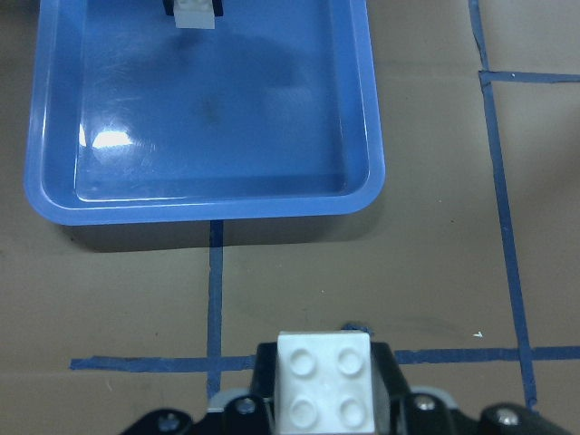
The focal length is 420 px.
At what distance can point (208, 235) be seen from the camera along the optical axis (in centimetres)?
32.9

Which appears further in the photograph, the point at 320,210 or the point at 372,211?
the point at 372,211

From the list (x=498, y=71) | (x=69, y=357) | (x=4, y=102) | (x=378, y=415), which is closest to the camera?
(x=378, y=415)

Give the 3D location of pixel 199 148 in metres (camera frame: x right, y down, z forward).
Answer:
(-0.075, -0.057, 0.345)

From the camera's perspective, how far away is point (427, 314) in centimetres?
32.7

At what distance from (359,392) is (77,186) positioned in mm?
280

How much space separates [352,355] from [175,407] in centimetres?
20.4

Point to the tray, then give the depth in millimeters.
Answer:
(367, 137), 323 millimeters

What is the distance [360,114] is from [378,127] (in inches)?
0.72

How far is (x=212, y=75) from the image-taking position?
36.2 cm

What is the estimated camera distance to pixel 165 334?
30.9 cm

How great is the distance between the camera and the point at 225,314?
315 millimetres

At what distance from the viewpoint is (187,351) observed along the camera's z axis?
1.009 ft

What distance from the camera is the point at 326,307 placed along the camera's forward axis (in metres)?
0.32

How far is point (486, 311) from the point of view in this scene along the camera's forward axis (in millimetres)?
331

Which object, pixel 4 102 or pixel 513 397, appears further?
pixel 4 102

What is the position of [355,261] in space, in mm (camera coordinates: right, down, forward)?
(50, 35, 333)

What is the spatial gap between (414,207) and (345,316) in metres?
0.11
